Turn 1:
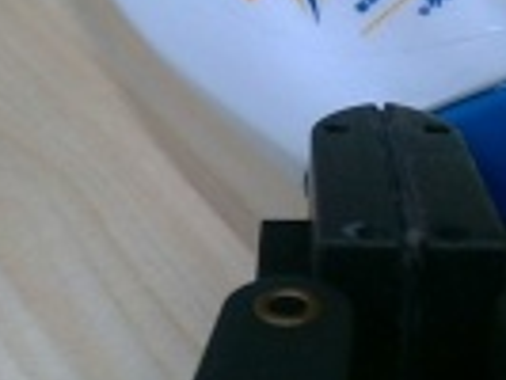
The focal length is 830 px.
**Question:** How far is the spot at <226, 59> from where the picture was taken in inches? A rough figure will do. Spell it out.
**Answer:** five inches

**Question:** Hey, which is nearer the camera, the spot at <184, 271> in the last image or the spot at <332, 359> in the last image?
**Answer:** the spot at <332, 359> in the last image

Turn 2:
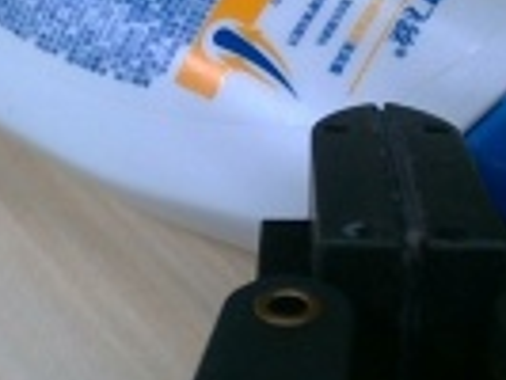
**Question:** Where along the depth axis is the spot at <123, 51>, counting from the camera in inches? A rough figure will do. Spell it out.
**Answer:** five inches

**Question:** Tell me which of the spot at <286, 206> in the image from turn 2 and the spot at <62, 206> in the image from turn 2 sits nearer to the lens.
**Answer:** the spot at <286, 206> in the image from turn 2

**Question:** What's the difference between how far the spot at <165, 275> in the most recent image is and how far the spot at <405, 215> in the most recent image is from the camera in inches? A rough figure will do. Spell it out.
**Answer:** three inches

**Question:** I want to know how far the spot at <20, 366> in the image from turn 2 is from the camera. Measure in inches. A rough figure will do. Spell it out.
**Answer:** six inches

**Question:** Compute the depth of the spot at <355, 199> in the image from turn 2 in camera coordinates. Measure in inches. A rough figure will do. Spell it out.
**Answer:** three inches

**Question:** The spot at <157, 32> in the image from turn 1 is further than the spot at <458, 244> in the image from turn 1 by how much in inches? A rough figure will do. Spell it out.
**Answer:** three inches

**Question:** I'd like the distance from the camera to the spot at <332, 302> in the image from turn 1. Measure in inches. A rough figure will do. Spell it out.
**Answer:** three inches

